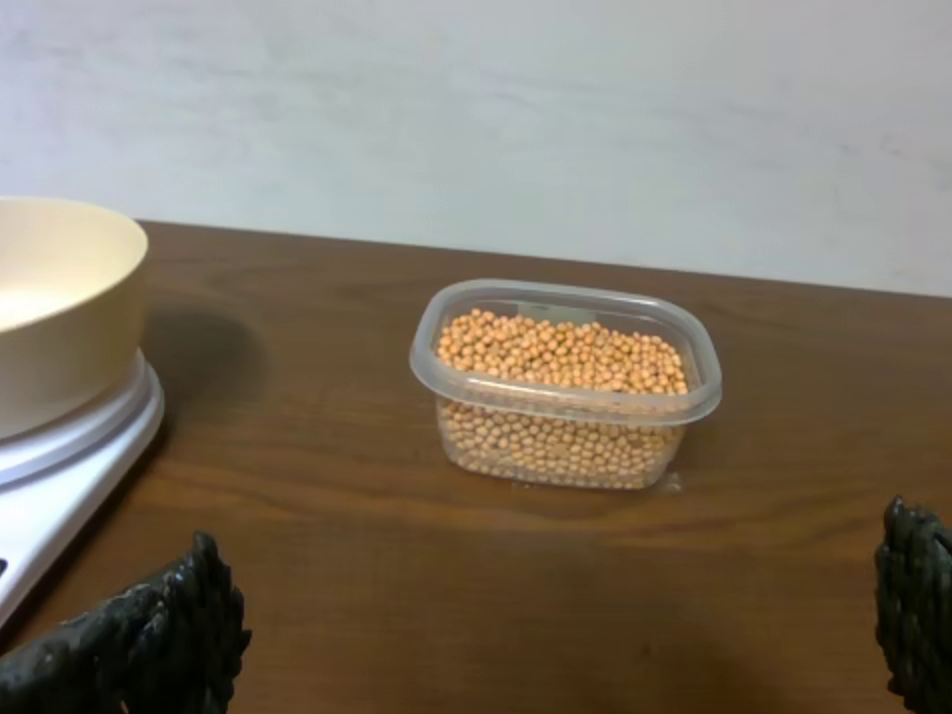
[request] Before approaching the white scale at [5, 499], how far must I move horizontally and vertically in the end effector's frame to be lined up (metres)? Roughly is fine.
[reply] 0.23 m to the left, 0.10 m down
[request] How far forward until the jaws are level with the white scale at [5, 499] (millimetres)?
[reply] approximately 152 mm
